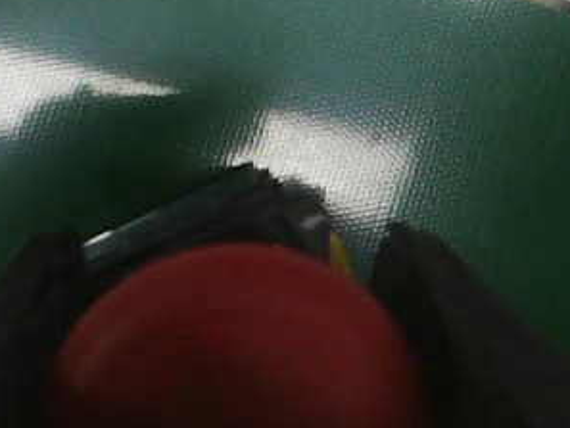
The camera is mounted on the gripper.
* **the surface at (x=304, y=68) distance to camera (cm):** 16
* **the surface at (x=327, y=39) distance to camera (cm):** 16
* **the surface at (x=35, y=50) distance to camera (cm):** 16
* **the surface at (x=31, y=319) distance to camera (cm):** 10
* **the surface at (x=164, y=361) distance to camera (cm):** 10
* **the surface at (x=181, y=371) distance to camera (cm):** 10
